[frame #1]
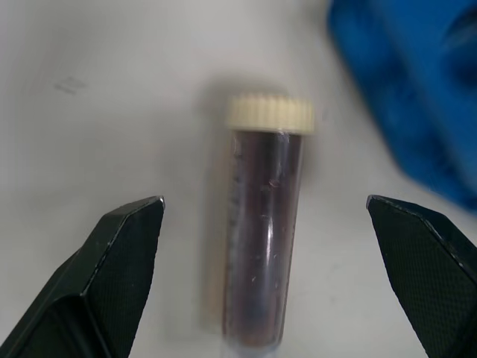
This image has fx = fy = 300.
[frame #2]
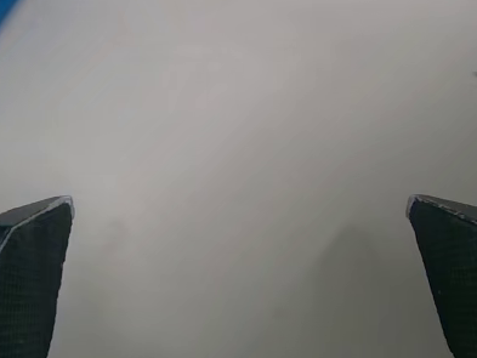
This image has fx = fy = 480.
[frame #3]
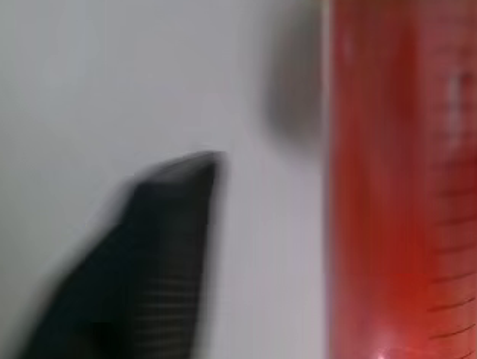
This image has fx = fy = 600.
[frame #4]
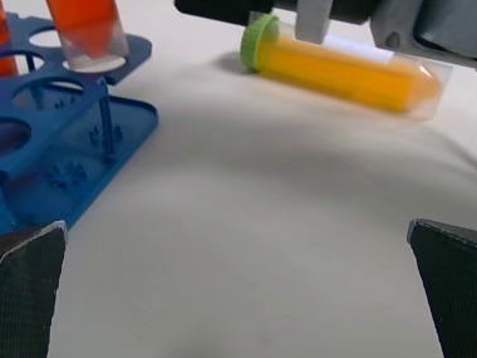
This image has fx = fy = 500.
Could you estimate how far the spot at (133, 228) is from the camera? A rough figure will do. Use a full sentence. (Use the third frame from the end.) The spot at (133, 228) sits 11 centimetres from the camera.
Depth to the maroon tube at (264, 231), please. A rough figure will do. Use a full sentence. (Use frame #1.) The distance between the lens and the maroon tube at (264, 231) is 11 centimetres.
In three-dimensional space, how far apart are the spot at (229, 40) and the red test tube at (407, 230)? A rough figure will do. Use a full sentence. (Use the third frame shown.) Taking depth into account, the spot at (229, 40) and the red test tube at (407, 230) are 5 centimetres apart.
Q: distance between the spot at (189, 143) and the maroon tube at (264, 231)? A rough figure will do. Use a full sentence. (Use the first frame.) The distance separating the spot at (189, 143) and the maroon tube at (264, 231) is roughly 5 centimetres.
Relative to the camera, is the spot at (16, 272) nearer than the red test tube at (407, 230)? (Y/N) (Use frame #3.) N
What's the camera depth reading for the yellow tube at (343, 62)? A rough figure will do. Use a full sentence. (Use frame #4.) The yellow tube at (343, 62) appears at a camera distance of 28 centimetres.
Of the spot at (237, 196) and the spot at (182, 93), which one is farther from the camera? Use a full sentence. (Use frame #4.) Between the spot at (182, 93) and the spot at (237, 196), the greater distance from the camera belongs to the spot at (182, 93).
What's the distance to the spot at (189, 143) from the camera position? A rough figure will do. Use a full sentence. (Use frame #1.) Seen from the camera, the spot at (189, 143) lies at a depth of 12 centimetres.
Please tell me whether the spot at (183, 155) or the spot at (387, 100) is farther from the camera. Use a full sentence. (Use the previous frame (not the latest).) Depth comparison of the spot at (183, 155) and the spot at (387, 100): the farther is the spot at (183, 155).
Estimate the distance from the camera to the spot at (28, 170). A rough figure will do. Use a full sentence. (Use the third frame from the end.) Judging by eye, the spot at (28, 170) is 12 centimetres from the camera.
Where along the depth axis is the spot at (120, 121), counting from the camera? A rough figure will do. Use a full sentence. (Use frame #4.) Relative to the camera, the spot at (120, 121) sits at a depth of 25 centimetres.
